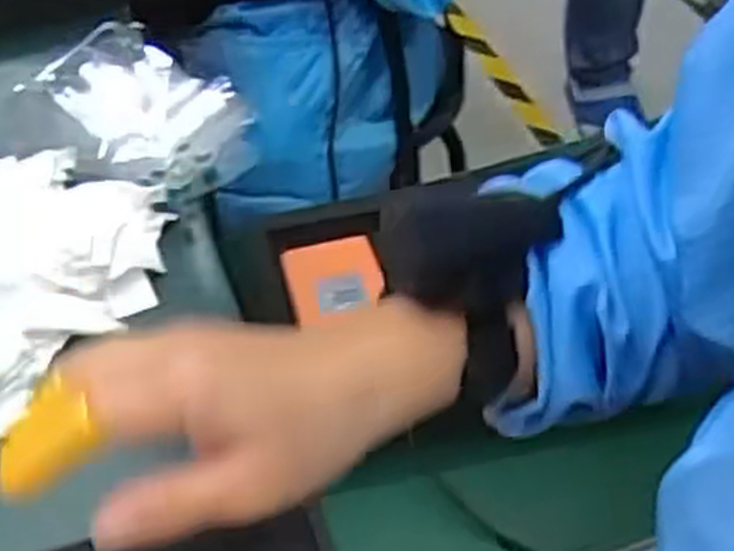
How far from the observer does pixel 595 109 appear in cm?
185.3

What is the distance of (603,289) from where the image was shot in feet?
1.333

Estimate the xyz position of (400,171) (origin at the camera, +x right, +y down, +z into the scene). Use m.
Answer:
(0.037, -0.121, 1.161)

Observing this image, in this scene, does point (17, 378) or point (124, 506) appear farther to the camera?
point (17, 378)

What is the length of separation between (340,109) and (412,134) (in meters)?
0.137

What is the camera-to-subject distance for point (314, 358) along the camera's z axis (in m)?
0.393

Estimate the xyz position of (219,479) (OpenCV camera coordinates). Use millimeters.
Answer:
(-54, 73, 370)

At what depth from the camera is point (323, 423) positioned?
38.2cm

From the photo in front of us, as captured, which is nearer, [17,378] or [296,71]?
[17,378]

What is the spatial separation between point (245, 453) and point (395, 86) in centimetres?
76.4

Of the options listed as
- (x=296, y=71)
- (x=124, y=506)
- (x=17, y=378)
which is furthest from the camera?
(x=296, y=71)

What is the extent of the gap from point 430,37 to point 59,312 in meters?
0.660

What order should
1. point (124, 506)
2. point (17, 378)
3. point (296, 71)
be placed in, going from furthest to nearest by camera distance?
point (296, 71) > point (17, 378) > point (124, 506)

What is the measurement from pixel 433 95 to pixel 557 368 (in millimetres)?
741

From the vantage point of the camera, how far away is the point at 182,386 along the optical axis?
1.199 feet

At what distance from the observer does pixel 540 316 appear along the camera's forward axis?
415 millimetres

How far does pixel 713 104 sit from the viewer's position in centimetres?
38.4

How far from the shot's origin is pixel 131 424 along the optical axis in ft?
1.206

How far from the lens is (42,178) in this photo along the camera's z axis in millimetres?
611

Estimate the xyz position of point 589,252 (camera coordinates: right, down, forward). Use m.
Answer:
(0.088, -0.010, 0.411)

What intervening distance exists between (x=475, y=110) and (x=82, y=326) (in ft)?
5.024

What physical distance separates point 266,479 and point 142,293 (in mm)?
214
